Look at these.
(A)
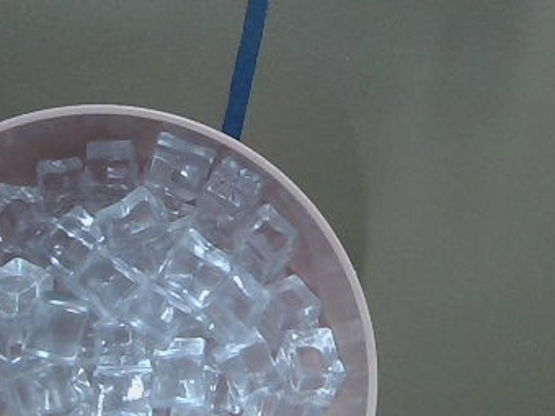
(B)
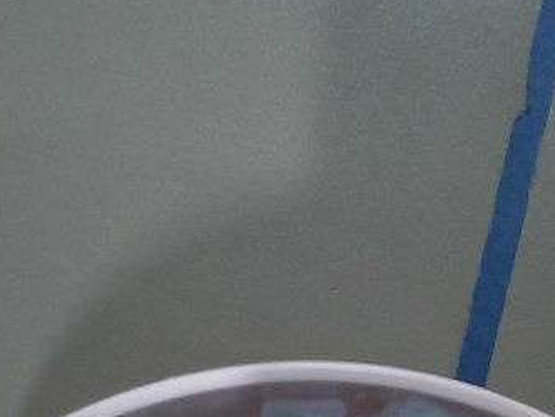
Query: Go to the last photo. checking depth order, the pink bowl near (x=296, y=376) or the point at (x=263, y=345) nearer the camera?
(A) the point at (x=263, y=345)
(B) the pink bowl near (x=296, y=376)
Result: B
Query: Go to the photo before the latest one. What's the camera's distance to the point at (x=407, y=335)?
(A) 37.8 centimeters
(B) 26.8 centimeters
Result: A
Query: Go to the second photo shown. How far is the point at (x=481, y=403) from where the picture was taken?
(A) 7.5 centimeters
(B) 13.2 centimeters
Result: B
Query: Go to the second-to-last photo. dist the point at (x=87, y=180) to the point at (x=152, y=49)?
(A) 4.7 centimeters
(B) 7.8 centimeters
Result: B
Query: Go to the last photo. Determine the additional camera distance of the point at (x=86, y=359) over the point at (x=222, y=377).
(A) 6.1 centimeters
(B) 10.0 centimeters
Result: B
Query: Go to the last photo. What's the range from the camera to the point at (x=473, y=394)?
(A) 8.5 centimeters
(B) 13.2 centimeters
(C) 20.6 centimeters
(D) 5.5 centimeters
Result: B
